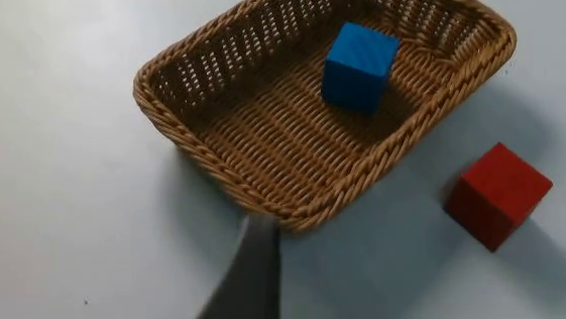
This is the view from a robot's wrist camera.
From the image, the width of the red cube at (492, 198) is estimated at 6.7cm.
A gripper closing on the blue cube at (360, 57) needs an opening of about 5.2cm.
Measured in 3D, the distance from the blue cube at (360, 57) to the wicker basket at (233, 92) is 11.8cm.
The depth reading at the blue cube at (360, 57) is 51.0cm.
